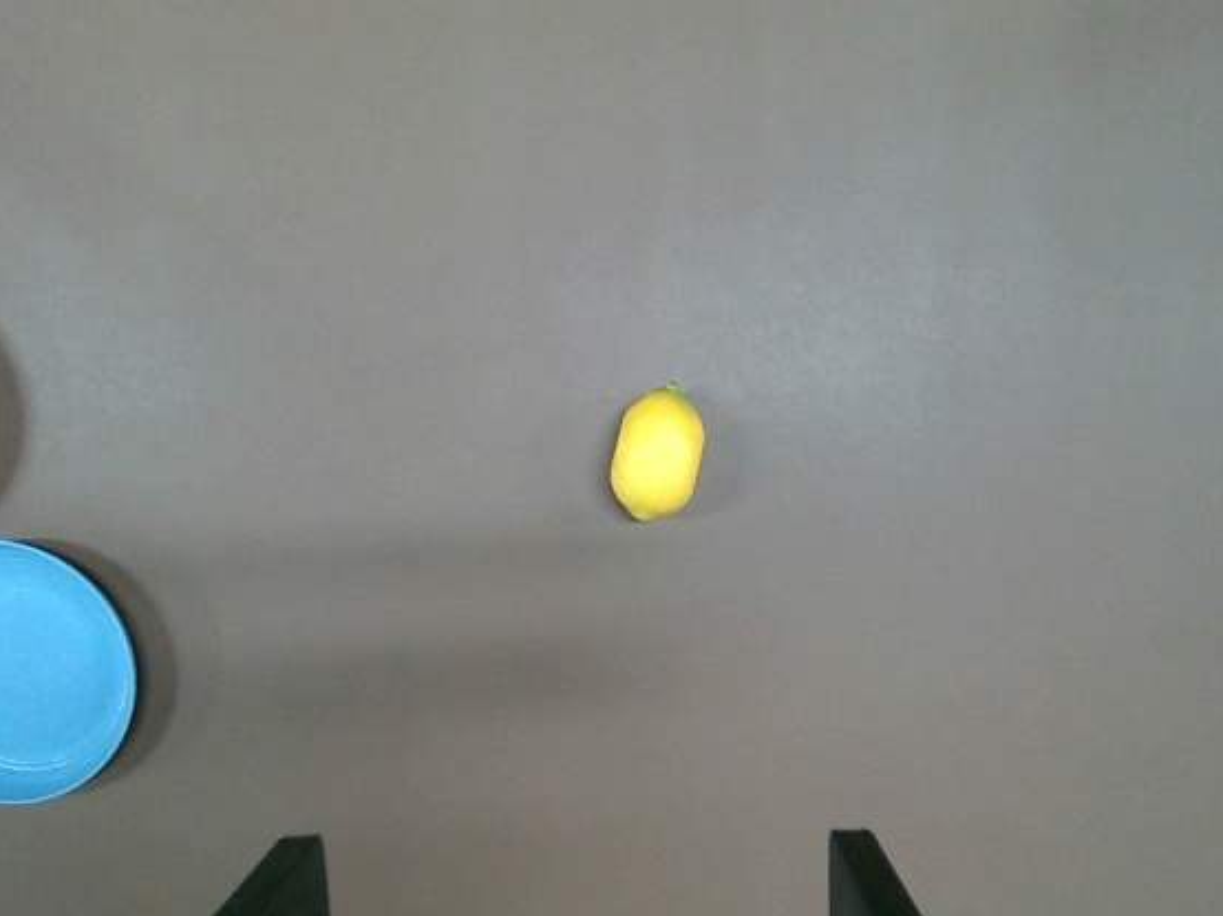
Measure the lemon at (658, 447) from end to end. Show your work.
True size ≈ 9.3 cm
Opposite edges: (643, 520), (673, 384)
Size in the image = √((673 - 643)² + (520 - 384)²) = 139 px
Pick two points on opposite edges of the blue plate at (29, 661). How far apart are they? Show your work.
True size ≈ 19.4 cm
Opposite edges: (30, 546), (30, 802)
Size in the image = 802 - 546 = 256 px
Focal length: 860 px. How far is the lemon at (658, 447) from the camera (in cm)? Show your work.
Depth = focal length × true size / size in the image = 860 × 9.3 / 139 = 57.5 cm
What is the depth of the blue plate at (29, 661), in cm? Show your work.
Depth = focal length × true size / size in the image = 860 × 19.4 / 256 = 65.2 cm
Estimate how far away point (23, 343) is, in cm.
60.9
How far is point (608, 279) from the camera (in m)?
0.593
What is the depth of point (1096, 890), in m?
0.647
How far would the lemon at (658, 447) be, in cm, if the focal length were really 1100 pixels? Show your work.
Depth = focal length × true size / size in the image = 1100 × 9.3 / 139 = 73.6 cm
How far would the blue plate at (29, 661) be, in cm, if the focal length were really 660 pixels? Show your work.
Depth = focal length × true size / size in the image = 660 × 19.4 / 256 = 50.0 cm
